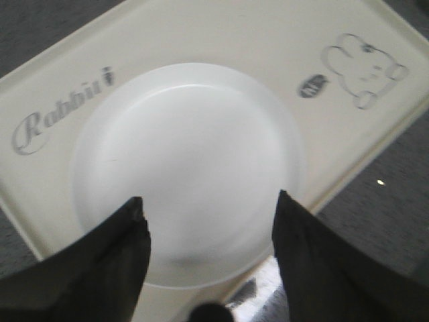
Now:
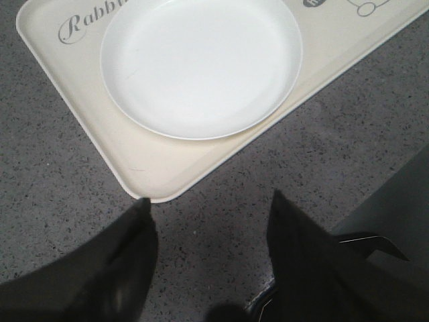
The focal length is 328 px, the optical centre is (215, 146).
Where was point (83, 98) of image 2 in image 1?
[53, 229]
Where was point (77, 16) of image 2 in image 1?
[36, 114]
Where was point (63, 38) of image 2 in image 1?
[19, 146]
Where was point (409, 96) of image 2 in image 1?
[411, 203]
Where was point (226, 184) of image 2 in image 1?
out of view
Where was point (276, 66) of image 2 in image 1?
[274, 174]
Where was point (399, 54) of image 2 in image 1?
[397, 153]
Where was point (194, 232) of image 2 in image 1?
out of view
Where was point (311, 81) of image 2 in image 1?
[312, 191]
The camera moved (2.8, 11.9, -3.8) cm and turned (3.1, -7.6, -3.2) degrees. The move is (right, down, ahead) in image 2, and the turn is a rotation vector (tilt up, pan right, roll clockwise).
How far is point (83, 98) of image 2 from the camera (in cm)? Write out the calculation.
Same point in image 1: (53, 229)
Lens distortion: small
Without the rotation = (53, 229) rotated by (-3.1, 7.6, 3.2) degrees = (98, 235)
Disparity in y = 235 − 98 = 137 px
Pixels from centre = 235 − 146 = 89 px
Depth = (focal length × move down − pixels from centre × move ahead) / disparity = (328 × 11.9 − 89 × (-3.8)) / 137 = (3903.2 − (-338.2)) / 137 = 4241.4 / 137 = 31.0 cm
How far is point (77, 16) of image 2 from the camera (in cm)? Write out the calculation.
Same point in image 1: (36, 114)
Lens distortion: small
Without the rotation = (36, 114) rotated by (-3.1, 7.6, 3.2) degrees = (91, 125)
Disparity in y = 125 − 16 = 109 px
Pixels from centre = 125 − 146 = -21 px
Depth = (focal length × move down − pixels from centre × move ahead) / disparity = (328 × 11.9 − (-21) × (-3.8)) / 109 = (3903.2 − 79.8) / 109 = 3823.4 / 109 = 35.1 cm
